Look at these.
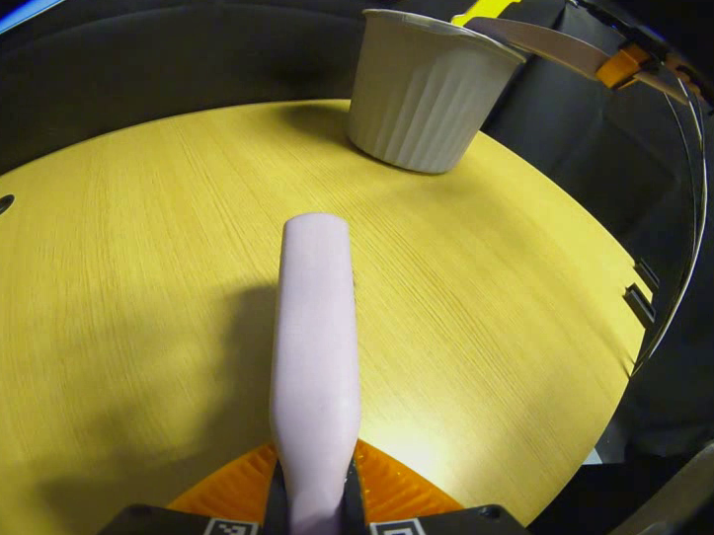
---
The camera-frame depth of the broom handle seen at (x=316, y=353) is 11.4 cm.
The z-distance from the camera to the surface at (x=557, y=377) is 25.7 cm.
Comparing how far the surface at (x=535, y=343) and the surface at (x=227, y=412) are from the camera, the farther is the surface at (x=535, y=343).
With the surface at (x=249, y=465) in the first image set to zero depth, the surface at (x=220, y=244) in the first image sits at 15.7 cm.
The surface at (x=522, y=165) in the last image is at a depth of 60.1 cm.
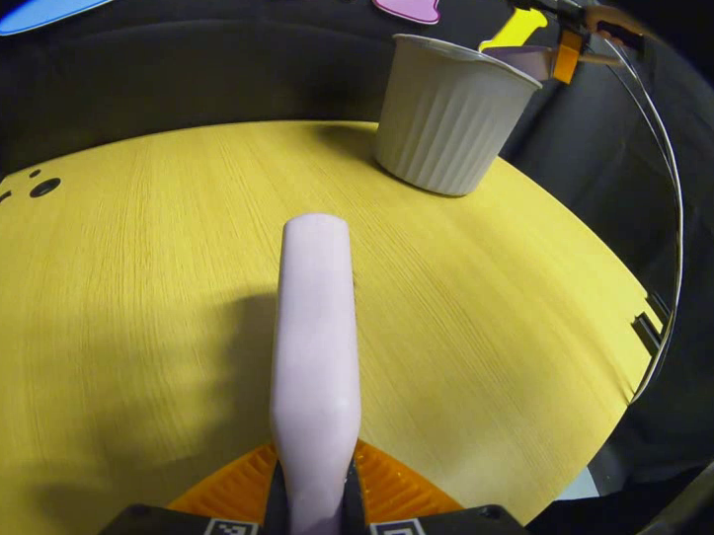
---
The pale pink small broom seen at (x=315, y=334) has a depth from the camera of 11.9 cm.
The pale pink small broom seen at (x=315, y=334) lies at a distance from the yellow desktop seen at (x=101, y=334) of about 19.5 cm.
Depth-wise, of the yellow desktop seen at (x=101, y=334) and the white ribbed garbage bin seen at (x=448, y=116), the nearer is the yellow desktop.
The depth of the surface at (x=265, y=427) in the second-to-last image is 16.7 cm.
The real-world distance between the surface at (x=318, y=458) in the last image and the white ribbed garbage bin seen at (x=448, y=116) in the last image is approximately 41.2 cm.
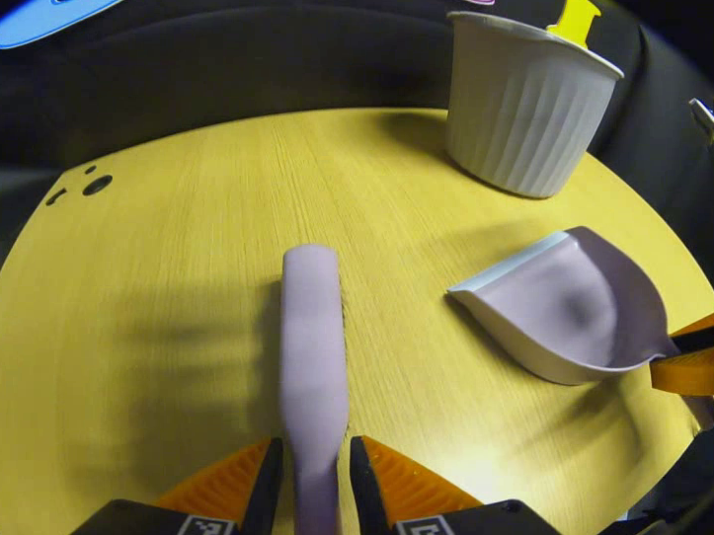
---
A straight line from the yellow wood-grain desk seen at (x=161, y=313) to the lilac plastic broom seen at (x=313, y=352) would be 16.1 cm long.
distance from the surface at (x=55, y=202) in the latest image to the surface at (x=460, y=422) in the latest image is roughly 64.5 cm
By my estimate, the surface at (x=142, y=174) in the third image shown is 36.8 cm from the camera.
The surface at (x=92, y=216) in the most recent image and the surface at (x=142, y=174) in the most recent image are 10.4 cm apart.
